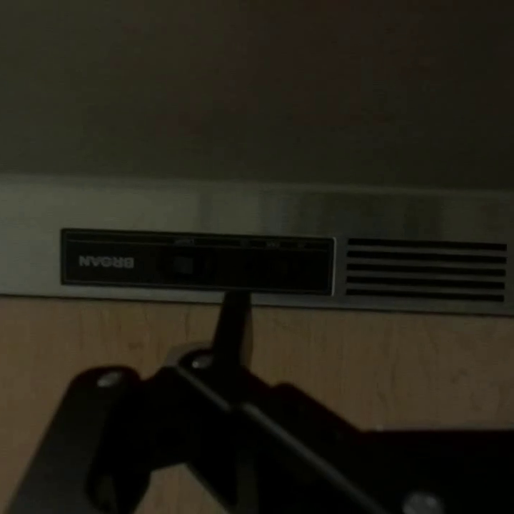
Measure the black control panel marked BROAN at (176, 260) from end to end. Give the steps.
True size: about 14.4 cm
Edges: (60, 257), (333, 266)
Apparent size = sqrt((333 - 60)^2 + (266 - 257)^2) = 273 px
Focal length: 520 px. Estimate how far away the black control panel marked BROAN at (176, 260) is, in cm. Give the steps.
Depth = focal length * true size / apparent size = 520 * 14.4 / 273 = 27.4 cm
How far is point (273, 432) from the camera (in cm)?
8.6
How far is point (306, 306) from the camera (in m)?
0.273
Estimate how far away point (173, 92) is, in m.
0.196
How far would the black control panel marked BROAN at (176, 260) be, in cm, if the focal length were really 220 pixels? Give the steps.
Depth = focal length * true size / apparent size = 220 * 14.4 / 273 = 11.6 cm
